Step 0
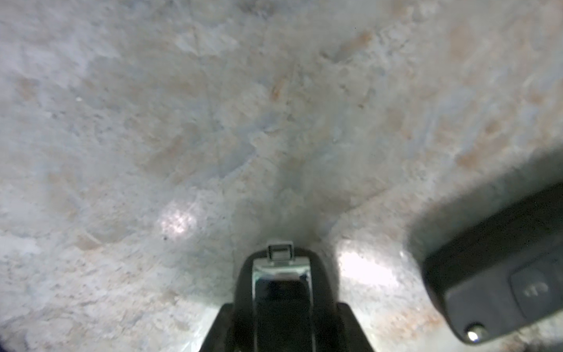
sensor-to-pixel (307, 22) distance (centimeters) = 7
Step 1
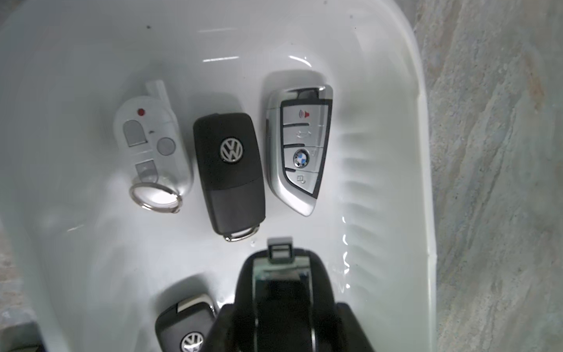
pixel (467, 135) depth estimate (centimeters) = 23
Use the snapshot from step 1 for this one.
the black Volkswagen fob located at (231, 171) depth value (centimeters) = 15
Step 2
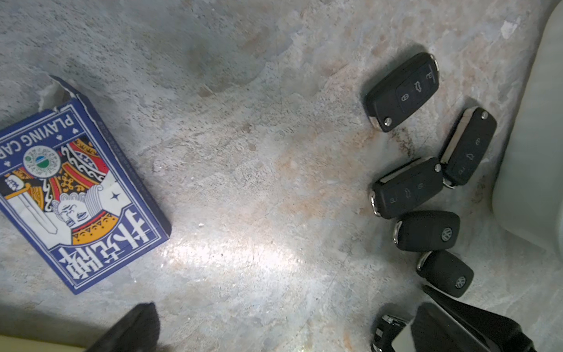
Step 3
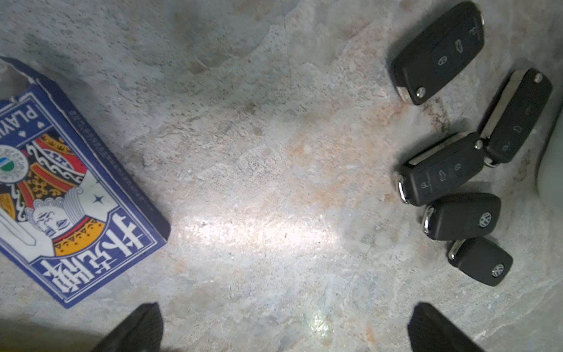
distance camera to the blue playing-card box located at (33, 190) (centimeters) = 12
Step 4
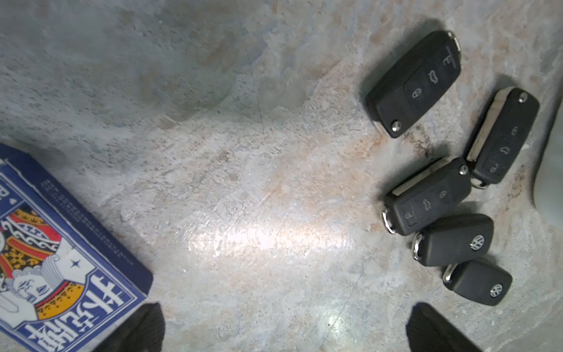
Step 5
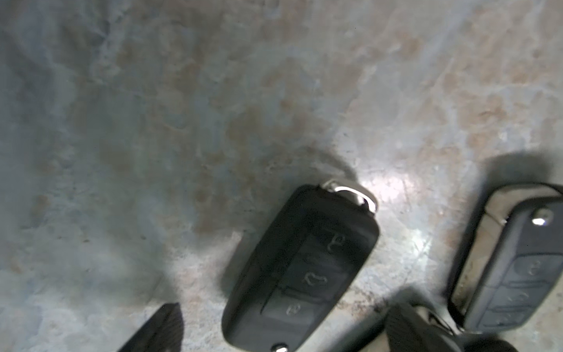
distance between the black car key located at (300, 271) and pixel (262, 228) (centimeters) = 2
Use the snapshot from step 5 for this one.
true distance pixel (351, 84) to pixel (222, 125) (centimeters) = 4
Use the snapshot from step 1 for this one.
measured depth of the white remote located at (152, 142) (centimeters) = 14
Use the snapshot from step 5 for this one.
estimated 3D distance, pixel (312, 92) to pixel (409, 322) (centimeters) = 7
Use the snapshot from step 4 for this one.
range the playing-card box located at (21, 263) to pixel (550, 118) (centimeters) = 35
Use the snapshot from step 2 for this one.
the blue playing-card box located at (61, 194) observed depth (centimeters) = 14
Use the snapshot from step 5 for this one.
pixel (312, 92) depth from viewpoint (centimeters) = 8
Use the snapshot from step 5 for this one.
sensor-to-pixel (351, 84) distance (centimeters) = 8
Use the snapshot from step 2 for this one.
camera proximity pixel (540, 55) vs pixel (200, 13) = pixel (200, 13)
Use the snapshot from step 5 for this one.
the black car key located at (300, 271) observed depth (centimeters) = 9
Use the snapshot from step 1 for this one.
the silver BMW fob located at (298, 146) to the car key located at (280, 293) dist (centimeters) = 10
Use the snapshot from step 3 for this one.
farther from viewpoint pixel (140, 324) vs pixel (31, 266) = pixel (31, 266)
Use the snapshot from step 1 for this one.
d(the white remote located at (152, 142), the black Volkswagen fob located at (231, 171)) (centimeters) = 4
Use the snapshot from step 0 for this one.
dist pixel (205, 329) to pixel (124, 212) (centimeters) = 5
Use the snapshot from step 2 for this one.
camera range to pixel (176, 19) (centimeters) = 15
